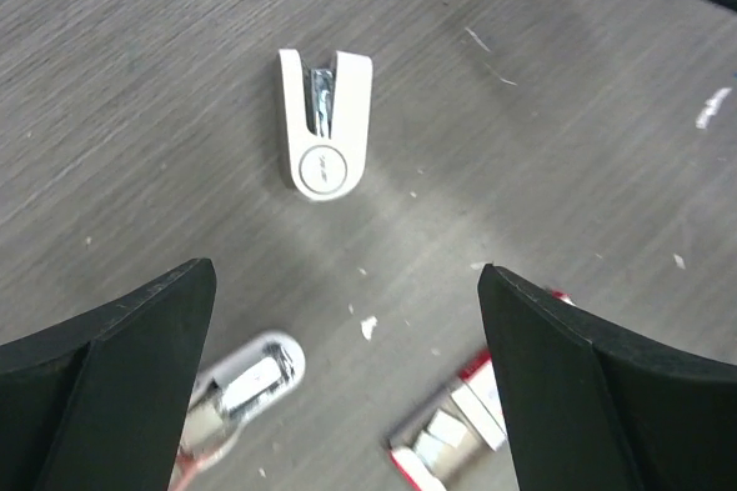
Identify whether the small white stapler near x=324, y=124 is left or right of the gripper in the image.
Relative to my fingers, the small white stapler near x=324, y=124 is on my left.

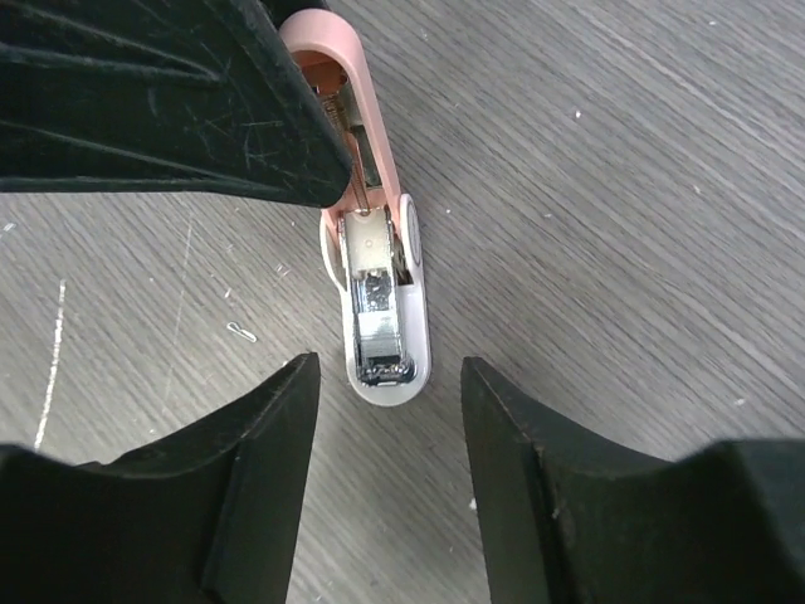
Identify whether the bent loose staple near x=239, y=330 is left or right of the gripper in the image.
Relative to my fingers, the bent loose staple near x=239, y=330 is on my left.

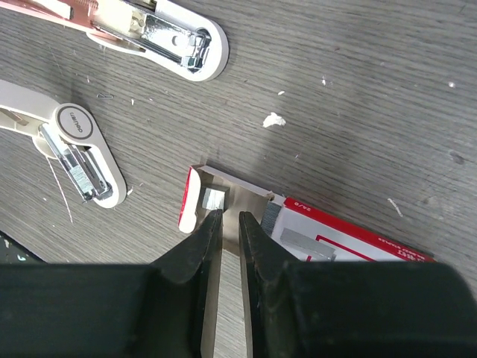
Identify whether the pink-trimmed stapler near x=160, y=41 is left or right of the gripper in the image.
Relative to my fingers, the pink-trimmed stapler near x=160, y=41 is on my left.

